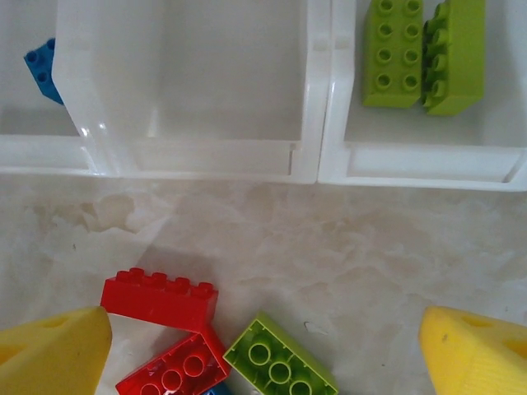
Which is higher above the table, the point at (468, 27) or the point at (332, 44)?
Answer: point at (332, 44)
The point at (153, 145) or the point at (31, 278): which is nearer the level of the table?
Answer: point at (31, 278)
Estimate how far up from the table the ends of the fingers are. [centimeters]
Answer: 12.4
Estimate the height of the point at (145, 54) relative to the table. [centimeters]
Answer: 2.1
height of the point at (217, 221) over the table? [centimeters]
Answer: 0.0
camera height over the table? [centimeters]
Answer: 21.9
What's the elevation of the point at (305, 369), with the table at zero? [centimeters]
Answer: 1.6
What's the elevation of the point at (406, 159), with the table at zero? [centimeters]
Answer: 4.2
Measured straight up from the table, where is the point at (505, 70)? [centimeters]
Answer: 2.9
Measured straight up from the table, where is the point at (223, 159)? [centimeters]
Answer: 4.0
